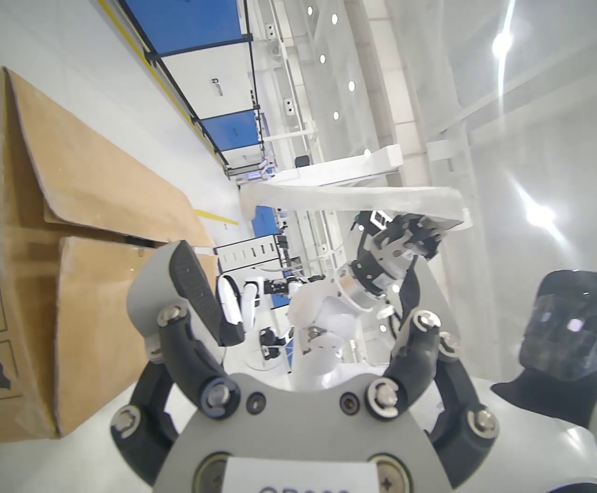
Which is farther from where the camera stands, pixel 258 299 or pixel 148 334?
pixel 258 299

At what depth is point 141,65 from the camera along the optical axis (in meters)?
1.993

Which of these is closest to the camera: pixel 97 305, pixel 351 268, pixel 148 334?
pixel 148 334

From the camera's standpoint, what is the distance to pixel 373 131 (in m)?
6.764

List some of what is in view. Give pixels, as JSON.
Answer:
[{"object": "translucent packet", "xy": [354, 198]}]

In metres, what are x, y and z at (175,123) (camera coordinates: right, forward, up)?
(-1.588, 2.657, 1.510)

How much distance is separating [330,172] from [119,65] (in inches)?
224.19

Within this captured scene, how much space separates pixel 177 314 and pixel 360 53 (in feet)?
28.135

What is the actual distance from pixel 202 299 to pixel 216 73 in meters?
3.463

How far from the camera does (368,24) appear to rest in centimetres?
565.0

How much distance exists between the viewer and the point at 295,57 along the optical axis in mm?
6381

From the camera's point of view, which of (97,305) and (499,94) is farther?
(499,94)

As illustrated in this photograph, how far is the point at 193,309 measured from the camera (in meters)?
0.088

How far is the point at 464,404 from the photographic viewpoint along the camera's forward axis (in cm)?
6.8

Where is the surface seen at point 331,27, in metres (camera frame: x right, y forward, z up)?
(0.752, 5.992, 6.226)

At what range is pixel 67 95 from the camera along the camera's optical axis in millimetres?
1062

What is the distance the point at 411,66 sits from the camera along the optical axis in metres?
5.918

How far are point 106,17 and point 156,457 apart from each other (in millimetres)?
2747
